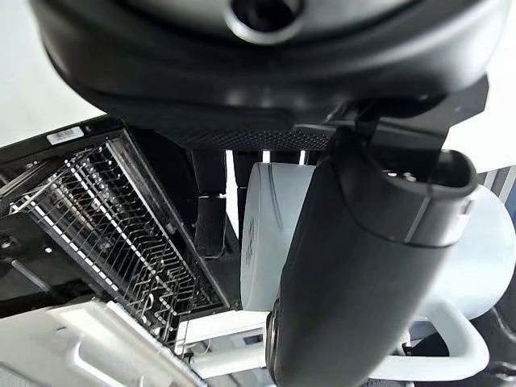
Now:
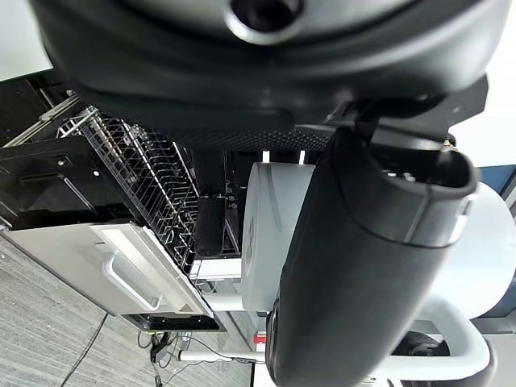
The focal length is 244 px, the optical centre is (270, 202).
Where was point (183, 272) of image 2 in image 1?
[165, 343]
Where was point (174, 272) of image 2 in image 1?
[153, 347]
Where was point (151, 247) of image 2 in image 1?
[120, 323]
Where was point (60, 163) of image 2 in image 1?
[6, 245]
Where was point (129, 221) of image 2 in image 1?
[91, 298]
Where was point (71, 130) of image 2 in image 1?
[25, 204]
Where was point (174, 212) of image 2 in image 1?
[152, 273]
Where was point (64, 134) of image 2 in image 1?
[16, 209]
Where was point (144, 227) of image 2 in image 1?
[110, 302]
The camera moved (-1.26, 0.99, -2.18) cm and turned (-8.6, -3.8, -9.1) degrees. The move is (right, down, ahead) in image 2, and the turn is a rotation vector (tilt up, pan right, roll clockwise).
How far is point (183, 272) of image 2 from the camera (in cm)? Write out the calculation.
Same point in image 1: (165, 343)
Lens distortion: small
Corrected for the turn = (165, 343) rotated by (8.6, 3.8, 9.1) degrees = (174, 280)
Shift in x = 174 - 183 = -9 px, too small to triangulate
Depth ≈ 47.4 cm
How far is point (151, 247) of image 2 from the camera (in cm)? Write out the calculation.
Same point in image 1: (120, 323)
Lens distortion: small
Corrected for the turn = (120, 323) rotated by (8.6, 3.8, 9.1) degrees = (136, 256)
Shift in x = 136 - 151 = -15 px
Pixels from centre = 136 - 270 = -134 px
Depth = (focal length × move right - pixels from centre × move ahead) / shift = (244 × (-1.26) - (-134) × (-2.18)) / (-15) = (-307.44 - 292.12) / (-15) = -599.56 / (-15) = 40.0 cm
